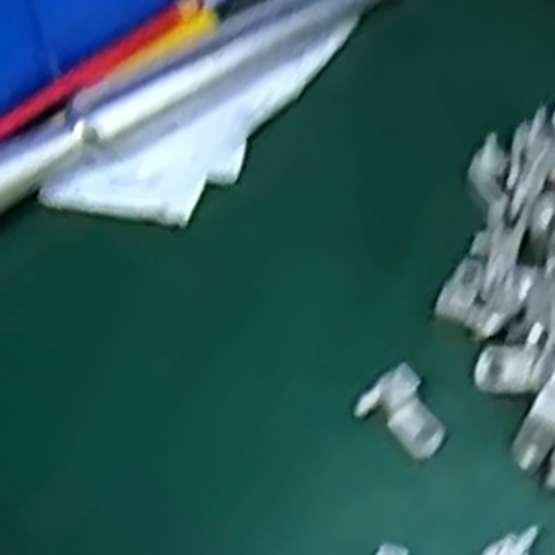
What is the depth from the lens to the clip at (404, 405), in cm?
37.2
